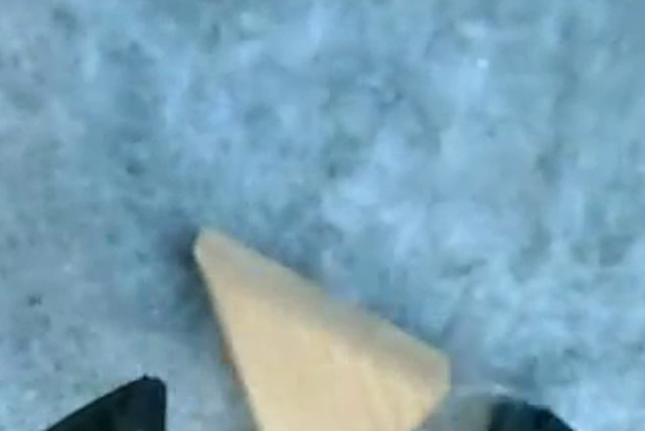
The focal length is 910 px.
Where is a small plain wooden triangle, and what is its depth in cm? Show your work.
Pixel: (336, 381)
Endpoints: (247, 391), (401, 332)
Apparent size = sqrt((401 - 247)^2 + (391 - 332)^2) = 165 px
Actual size ≈ 2.0 cm
Depth = focal length * actual size / apparent size = 910 * 2.0 / 165 = 11.0 cm
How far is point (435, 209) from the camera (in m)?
0.105
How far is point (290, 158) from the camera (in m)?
0.104
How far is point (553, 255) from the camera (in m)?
0.105
